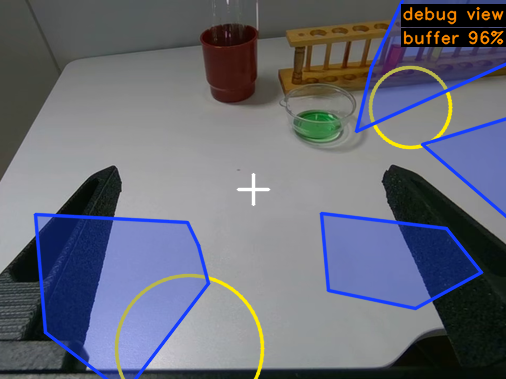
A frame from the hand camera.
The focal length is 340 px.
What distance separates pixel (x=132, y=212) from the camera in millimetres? 370
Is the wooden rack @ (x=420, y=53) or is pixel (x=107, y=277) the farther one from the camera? wooden rack @ (x=420, y=53)
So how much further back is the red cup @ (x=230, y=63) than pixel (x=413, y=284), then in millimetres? 158
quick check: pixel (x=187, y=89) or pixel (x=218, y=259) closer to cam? pixel (x=218, y=259)
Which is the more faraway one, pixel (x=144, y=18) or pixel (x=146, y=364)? pixel (x=144, y=18)
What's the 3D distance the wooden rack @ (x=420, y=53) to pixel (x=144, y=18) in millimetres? 480
